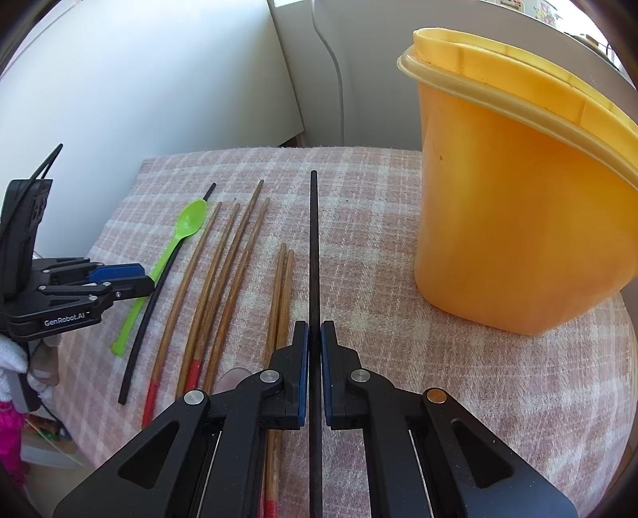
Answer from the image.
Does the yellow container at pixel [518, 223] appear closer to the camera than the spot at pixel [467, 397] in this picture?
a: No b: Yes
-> b
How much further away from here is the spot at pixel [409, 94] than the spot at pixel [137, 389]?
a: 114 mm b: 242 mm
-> a
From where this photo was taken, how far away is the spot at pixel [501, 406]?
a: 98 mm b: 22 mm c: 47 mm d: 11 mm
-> a
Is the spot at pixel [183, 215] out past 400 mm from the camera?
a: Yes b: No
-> b
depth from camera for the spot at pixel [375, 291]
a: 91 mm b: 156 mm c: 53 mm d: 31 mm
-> b
